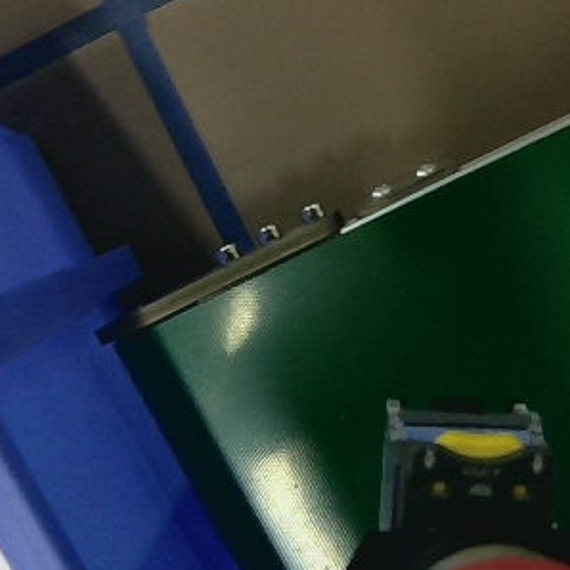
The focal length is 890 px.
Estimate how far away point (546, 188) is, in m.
0.256
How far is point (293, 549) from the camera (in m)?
0.272
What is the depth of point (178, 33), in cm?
32.2
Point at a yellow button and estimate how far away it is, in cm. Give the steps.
Position in the image: (479, 446)
Edge pixels: (436, 443), (520, 449)
Size in the image = √((520 − 436)² + (449 − 443)²) = 84 px
Actual size ≈ 1.5 cm
Distance from the camera = focal length × actual size / size in the image = 890 × 1.5 / 84 = 15.9 cm
